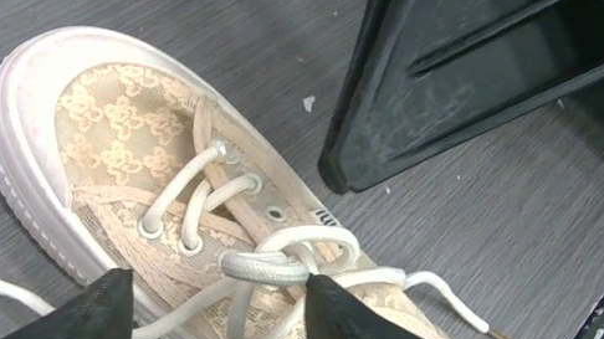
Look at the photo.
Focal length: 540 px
> Looking at the image, how far left or right of the fingertips is the shoe at pixel x=81, y=122 (cm)?
5.1 centimeters to the left
> If I'm looking through this camera, how far away is the shoe at pixel x=81, y=122 (cm)?
19.8 centimeters
